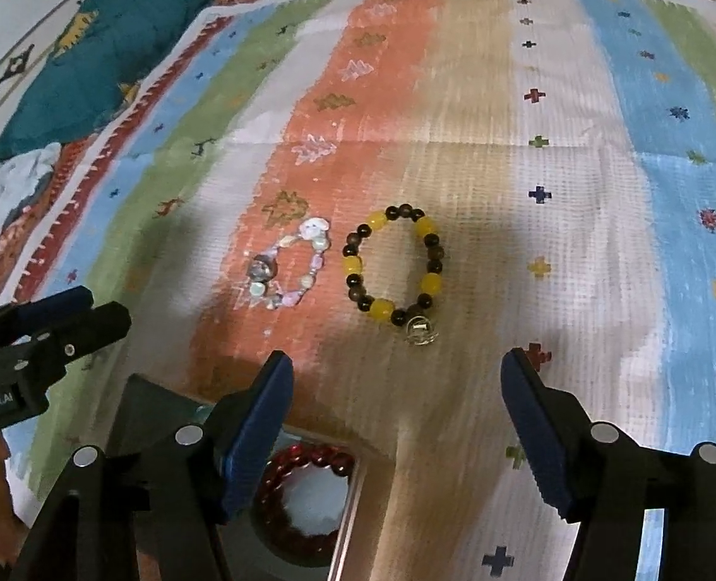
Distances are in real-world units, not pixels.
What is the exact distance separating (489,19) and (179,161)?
1.319 ft

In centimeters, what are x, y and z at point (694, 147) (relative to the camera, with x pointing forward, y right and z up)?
(21.7, 27.8, 11.6)

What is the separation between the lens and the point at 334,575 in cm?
12.1

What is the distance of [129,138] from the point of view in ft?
1.515

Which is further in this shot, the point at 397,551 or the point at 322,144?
the point at 322,144

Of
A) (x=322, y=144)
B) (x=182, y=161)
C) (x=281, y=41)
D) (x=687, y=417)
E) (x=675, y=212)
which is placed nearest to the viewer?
(x=687, y=417)

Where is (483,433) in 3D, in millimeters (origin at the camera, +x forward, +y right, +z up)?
(186, 64, -76)

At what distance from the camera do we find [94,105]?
0.501 metres

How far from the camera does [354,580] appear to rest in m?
0.141

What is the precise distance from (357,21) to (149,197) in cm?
34.5

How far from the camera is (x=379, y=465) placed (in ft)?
0.560

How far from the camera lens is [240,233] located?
0.303 meters

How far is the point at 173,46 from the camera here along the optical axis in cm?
59.3

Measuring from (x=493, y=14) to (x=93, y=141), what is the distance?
633 mm

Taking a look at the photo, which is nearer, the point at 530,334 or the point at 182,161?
the point at 530,334

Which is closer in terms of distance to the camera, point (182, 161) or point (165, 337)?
point (165, 337)

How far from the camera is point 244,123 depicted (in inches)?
14.86

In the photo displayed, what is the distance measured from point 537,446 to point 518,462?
10.9 centimetres

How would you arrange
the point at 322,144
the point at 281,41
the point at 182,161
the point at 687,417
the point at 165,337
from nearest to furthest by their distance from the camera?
the point at 687,417
the point at 165,337
the point at 322,144
the point at 182,161
the point at 281,41

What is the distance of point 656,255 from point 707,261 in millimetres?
46

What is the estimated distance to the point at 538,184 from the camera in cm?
24.7

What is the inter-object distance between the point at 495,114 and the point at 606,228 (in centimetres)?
14.1

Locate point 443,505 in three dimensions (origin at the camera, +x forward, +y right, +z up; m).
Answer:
(0.175, 0.041, -0.112)
